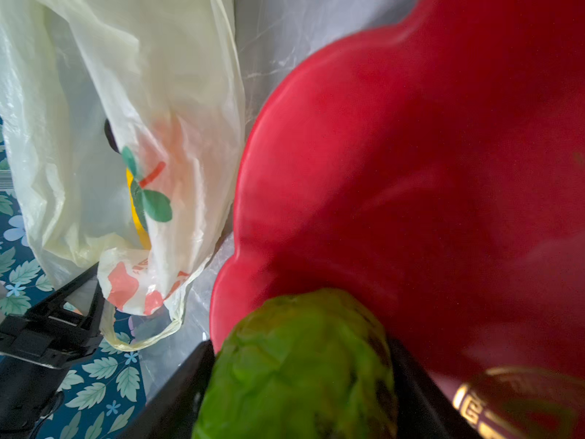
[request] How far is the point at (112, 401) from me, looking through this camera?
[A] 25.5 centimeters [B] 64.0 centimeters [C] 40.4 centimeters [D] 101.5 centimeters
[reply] B
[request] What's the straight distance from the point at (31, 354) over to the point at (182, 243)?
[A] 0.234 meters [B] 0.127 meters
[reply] A
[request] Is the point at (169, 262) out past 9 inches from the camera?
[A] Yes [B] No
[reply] B
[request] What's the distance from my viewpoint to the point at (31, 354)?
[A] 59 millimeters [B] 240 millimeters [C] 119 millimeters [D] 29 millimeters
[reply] B
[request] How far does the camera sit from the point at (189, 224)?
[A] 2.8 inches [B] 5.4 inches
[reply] B
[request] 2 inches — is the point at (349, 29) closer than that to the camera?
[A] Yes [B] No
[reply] B
